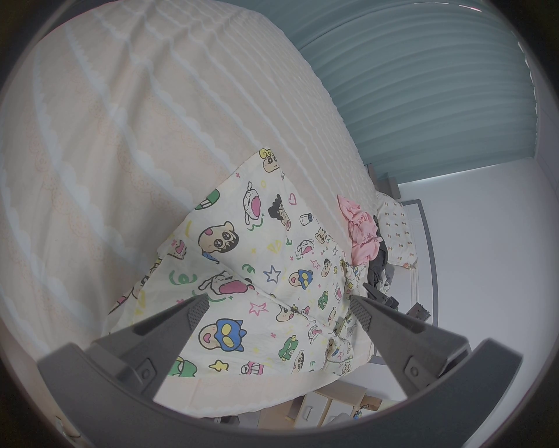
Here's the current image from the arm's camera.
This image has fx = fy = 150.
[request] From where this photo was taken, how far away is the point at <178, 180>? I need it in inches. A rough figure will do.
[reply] 6 in.
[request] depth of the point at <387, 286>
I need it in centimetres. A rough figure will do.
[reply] 68 cm.
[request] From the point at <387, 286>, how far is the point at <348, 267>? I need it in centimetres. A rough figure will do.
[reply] 51 cm.
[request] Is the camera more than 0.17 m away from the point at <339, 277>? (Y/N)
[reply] Y.
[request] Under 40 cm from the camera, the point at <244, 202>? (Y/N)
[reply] Y.
